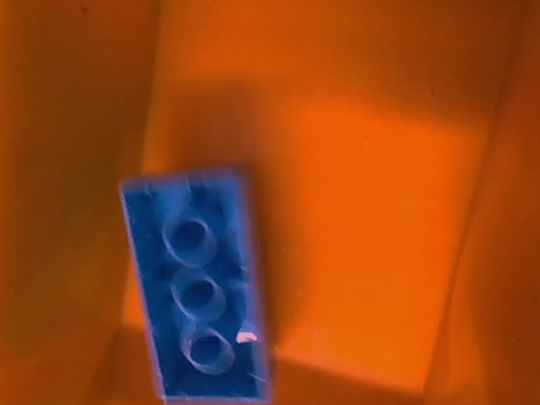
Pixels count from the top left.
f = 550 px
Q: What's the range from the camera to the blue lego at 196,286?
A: 144 mm.
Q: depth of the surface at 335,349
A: 166 mm.
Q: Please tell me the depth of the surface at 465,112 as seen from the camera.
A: 155 mm.
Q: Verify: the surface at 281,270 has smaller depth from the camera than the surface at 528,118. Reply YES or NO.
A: NO.
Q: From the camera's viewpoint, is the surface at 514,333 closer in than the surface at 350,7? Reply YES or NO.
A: YES.
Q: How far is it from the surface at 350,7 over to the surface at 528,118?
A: 56 mm.
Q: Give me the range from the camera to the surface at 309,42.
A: 159 mm.
